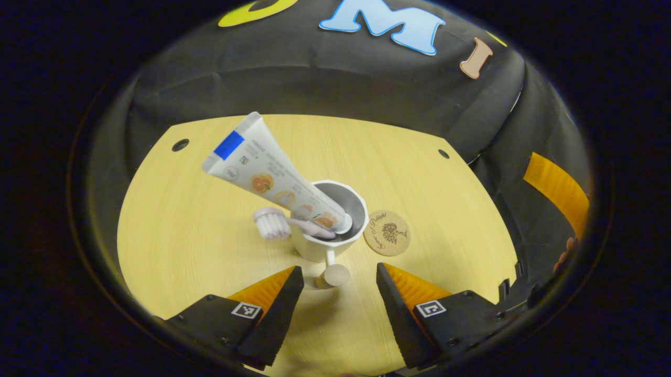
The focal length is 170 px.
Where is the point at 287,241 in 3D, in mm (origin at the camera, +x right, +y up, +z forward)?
(-75, -87, 239)

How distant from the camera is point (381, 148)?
1.436ft

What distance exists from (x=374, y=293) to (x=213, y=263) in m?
0.255

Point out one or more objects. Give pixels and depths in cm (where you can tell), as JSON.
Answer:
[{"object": "white cup", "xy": [314, 248], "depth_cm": 16.1}, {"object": "coaster", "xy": [387, 233], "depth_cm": 28.1}, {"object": "bare desktop", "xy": [183, 235]}]

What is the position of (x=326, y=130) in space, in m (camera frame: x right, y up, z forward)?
(-0.027, 0.194, 0.438)

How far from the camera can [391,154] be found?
42.9cm

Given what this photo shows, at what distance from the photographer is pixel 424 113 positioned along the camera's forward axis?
0.500m

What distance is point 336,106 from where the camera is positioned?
465mm

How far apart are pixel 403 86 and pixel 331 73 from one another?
239 millimetres

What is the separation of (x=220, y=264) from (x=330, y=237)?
18.7 cm

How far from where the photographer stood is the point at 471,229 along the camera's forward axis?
0.330 meters

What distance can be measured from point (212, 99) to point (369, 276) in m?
0.668

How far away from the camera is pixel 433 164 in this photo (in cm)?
45.9

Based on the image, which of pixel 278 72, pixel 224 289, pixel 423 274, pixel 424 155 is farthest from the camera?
pixel 424 155

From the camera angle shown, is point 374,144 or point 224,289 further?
point 374,144

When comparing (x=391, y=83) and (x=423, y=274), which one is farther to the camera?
(x=391, y=83)

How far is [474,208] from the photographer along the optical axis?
385 mm

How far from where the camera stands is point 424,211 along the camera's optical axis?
1.087 ft
